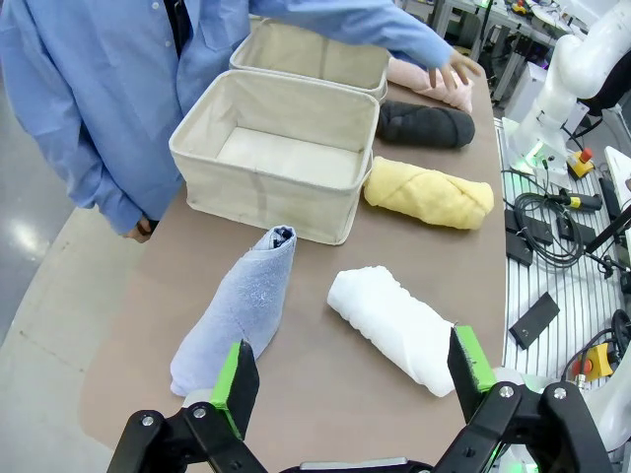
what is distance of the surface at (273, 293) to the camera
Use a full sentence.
Relative to the camera, the surface at (273, 293) sits at a depth of 37.2 cm.

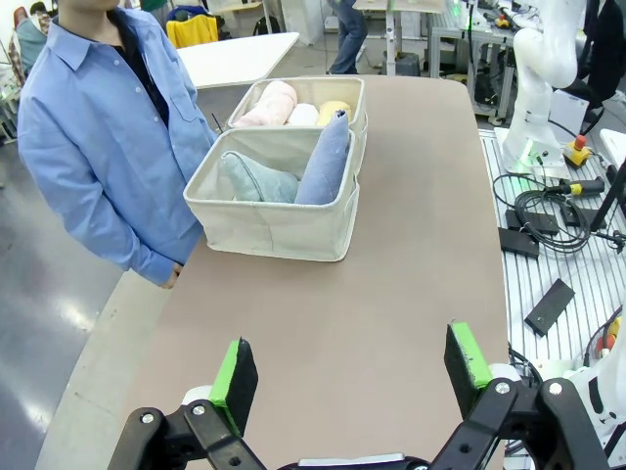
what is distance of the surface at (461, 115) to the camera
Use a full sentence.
Relative to the camera, the surface at (461, 115) sits at a depth of 89.6 cm.

